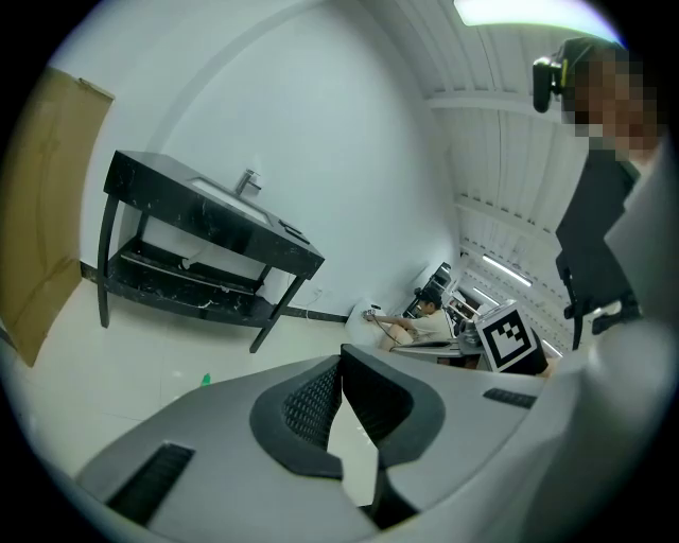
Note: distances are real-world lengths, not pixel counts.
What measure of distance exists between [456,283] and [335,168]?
604.2 cm

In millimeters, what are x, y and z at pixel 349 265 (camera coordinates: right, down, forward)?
(79, -33, 1734)

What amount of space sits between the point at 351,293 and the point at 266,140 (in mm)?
1765

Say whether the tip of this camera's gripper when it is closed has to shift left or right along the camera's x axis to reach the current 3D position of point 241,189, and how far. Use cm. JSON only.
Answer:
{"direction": "left", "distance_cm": 59.9}

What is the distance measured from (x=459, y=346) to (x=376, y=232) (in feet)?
5.29

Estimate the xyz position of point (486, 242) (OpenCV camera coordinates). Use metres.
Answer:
(3.336, -0.611, 2.943)

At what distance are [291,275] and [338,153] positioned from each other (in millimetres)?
1069

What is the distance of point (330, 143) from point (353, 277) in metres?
1.37

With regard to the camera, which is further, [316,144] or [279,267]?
[316,144]

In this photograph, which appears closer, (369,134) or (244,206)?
(244,206)

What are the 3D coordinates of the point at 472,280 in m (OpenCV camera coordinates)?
(4.732, 0.433, 4.868)

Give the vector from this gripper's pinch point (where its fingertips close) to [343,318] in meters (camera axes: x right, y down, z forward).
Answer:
(0.005, 0.663, 2.113)

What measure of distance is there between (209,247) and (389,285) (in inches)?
92.39

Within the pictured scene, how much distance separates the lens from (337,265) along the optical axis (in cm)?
163.8

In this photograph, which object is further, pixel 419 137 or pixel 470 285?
pixel 470 285

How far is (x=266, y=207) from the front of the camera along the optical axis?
0.99m

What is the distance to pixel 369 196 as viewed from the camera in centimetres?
139.4

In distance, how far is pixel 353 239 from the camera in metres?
1.57

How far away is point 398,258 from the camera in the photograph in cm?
222.9

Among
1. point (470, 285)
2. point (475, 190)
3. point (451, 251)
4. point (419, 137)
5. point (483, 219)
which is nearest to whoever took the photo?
point (419, 137)

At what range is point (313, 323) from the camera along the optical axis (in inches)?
71.21

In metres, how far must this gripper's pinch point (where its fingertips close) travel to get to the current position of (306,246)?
0.74

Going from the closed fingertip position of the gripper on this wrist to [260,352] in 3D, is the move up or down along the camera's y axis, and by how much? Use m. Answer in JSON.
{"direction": "down", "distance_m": 0.558}

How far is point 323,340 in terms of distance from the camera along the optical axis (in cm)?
162.7

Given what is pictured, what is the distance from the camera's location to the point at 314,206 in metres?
1.17

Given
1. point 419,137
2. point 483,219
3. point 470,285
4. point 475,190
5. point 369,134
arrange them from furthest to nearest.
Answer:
point 470,285
point 483,219
point 475,190
point 419,137
point 369,134

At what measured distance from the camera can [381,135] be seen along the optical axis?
1.10 m
